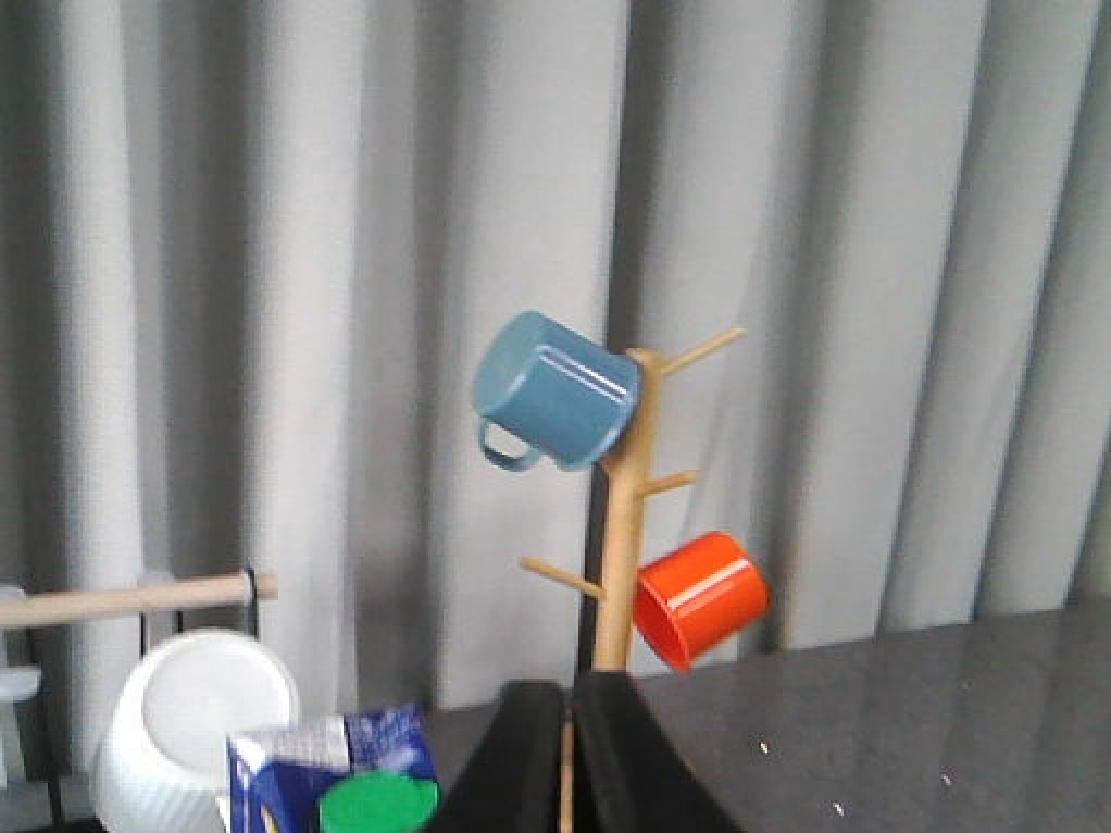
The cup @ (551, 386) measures 8.8 cm across.
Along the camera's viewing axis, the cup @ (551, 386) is 55.8 cm out.
